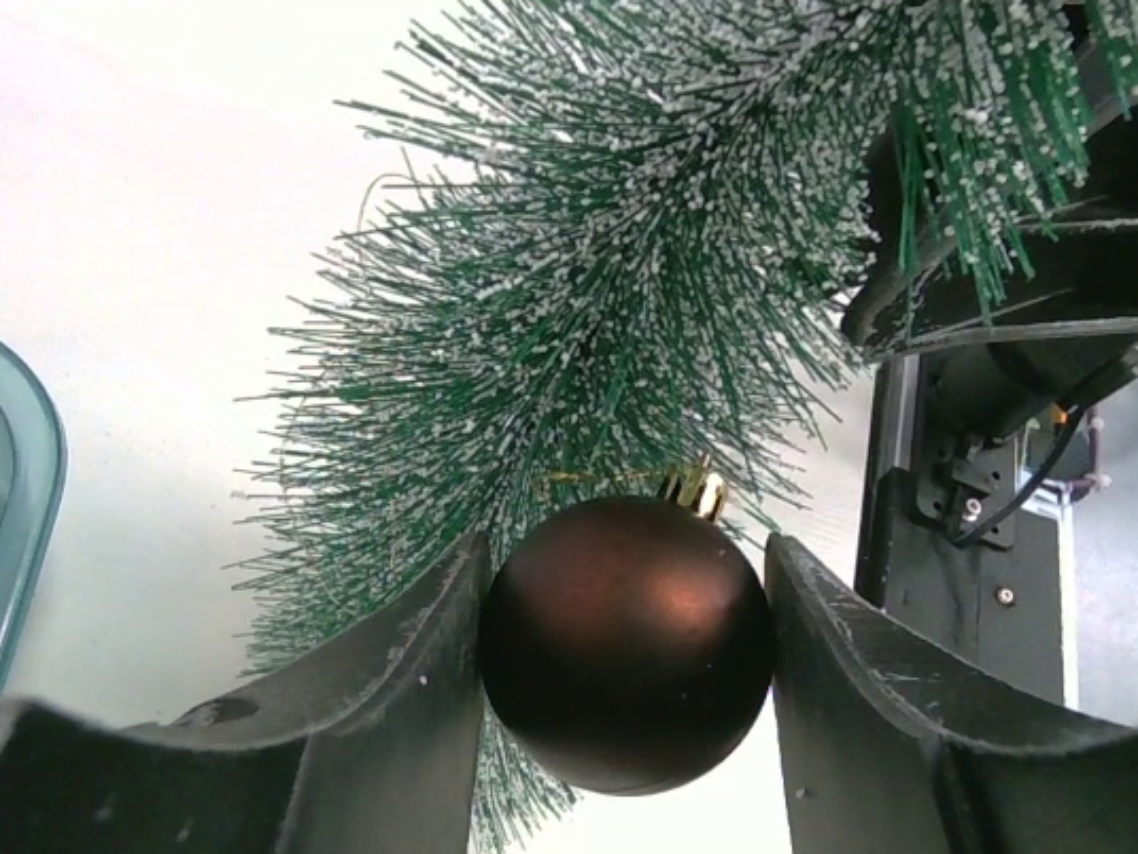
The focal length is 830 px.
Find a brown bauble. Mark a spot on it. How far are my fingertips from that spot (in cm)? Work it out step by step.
Where the fingertips would meet: pixel (636, 553), depth ≈ 14.9 cm
Brown bauble: pixel (629, 646), depth ≈ 11.9 cm
Forward = object depth − fingertip depth = 11.9 − 14.9 = -3.0 cm
Right of the fingertips ≈ -0.1 cm
Down from the fingertips ≈ 1.0 cm
Total distance = √(forward² + right² + down²) = √((-3.0)² + (-0.1)² + 1.0²) = 3.2 cm
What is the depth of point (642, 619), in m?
0.120
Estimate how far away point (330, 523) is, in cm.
19.7
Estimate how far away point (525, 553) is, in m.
0.131
